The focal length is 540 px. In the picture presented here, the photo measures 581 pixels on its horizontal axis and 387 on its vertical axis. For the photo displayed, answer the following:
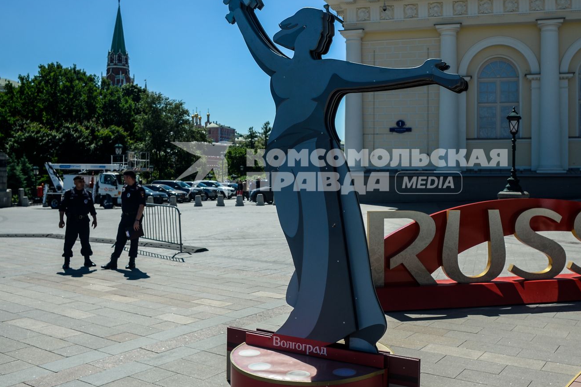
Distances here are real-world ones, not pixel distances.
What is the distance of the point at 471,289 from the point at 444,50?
17600 millimetres

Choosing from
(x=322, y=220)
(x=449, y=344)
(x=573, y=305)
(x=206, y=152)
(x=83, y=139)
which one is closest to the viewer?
(x=322, y=220)

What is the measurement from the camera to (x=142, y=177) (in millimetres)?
65404

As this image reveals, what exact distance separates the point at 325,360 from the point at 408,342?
2164 mm

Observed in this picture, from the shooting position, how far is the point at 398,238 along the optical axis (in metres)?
7.87

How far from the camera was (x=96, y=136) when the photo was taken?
6070 centimetres

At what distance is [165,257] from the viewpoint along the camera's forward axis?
42.5 ft

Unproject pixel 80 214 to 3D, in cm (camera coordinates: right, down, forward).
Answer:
(-433, 43, 1173)

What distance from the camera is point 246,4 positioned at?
525 centimetres

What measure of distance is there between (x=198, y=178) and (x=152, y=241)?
2293 inches

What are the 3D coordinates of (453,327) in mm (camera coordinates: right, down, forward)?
(2075, 1698, 6805)

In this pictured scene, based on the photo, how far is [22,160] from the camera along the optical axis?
47.4 meters

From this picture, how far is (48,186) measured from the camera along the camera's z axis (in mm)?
38667

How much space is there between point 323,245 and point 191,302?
13.9 feet

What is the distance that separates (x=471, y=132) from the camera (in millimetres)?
23629

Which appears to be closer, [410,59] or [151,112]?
[410,59]

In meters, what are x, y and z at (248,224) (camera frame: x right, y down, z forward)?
(-1.51, 1.14, 20.25)

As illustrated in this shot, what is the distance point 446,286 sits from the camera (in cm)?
786

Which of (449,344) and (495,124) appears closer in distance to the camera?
(449,344)

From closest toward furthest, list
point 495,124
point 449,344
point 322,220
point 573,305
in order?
point 322,220
point 449,344
point 573,305
point 495,124

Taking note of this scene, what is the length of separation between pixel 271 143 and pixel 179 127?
61.7 meters

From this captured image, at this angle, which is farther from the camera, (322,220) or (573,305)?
(573,305)

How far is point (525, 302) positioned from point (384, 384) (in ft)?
15.3
